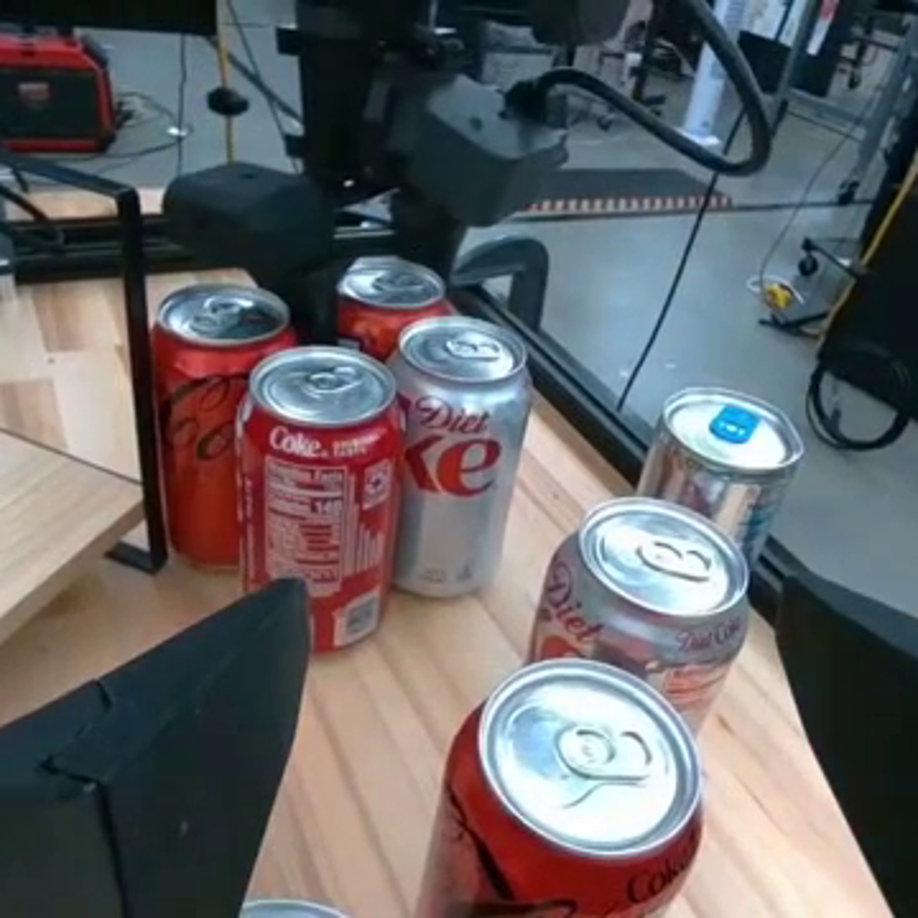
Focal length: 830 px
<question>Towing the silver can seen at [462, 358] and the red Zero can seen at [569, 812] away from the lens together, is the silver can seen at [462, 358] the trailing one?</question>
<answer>No.</answer>
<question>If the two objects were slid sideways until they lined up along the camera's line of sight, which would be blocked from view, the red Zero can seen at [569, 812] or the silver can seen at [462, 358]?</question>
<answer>The silver can.</answer>
